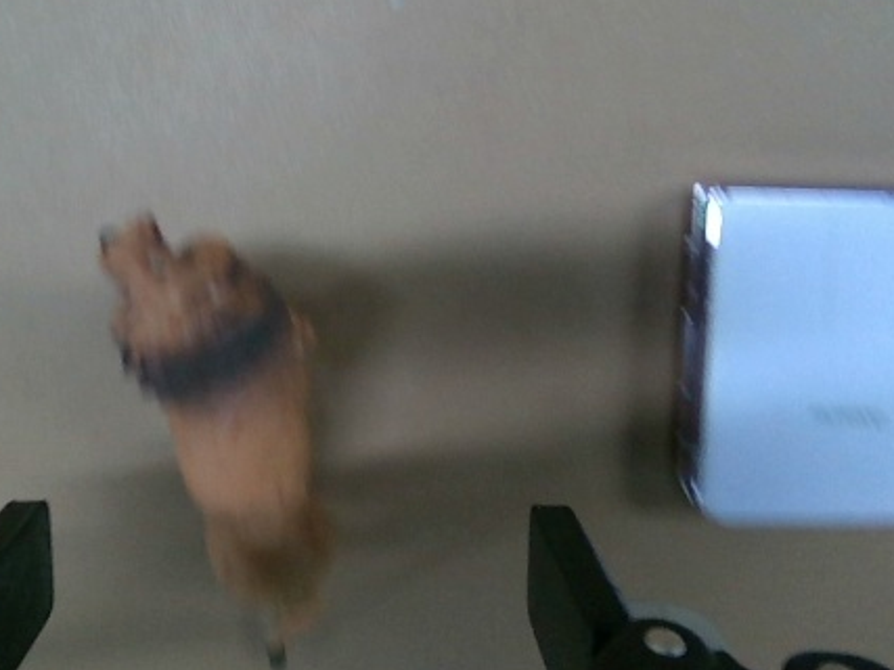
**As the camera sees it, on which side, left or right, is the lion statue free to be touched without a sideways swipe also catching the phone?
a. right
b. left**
b

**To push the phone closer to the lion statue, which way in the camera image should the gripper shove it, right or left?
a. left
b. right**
a

